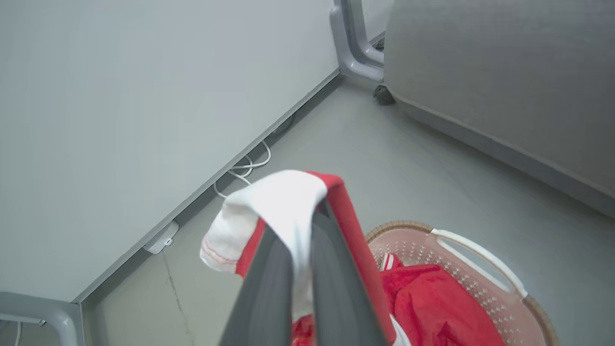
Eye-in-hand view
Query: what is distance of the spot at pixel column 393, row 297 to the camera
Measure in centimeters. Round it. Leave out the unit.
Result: 34
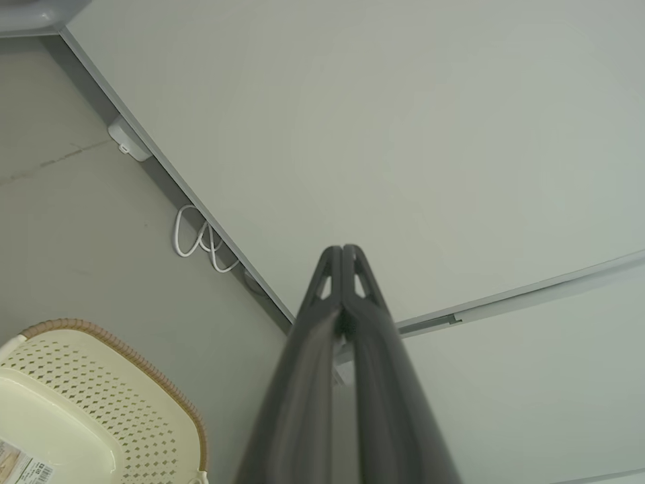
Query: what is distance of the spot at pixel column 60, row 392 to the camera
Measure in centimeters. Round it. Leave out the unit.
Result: 46
